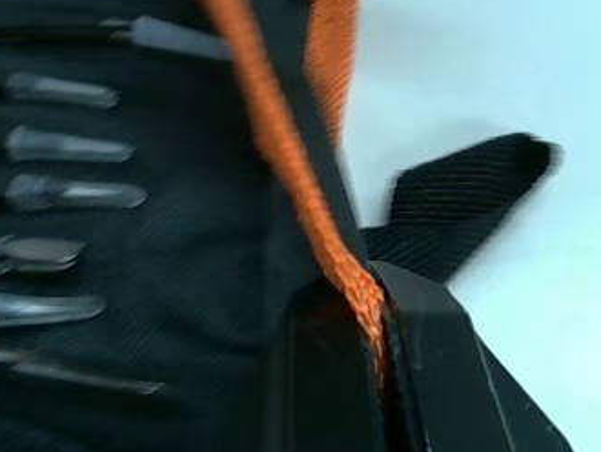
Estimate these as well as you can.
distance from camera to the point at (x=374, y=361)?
Approximately 7.0 cm
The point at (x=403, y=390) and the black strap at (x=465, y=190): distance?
Approximately 6.6 cm
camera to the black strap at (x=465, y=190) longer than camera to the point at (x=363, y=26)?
Nope
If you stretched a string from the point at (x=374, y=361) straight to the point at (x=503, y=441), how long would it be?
Approximately 1.4 cm
